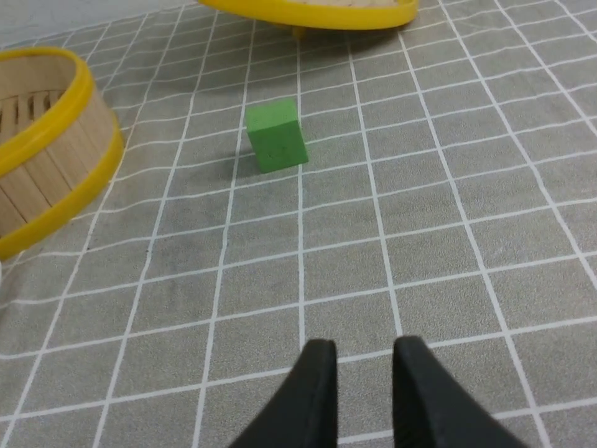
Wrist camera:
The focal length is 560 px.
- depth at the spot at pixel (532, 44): 47.0 cm
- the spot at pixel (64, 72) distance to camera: 50.6 cm
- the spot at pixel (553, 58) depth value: 44.6 cm
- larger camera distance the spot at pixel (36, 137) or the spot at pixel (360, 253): the spot at pixel (36, 137)
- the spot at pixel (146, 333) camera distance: 31.8 cm
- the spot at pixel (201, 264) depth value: 35.1 cm
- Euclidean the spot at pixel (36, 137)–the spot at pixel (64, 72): 13.8 cm
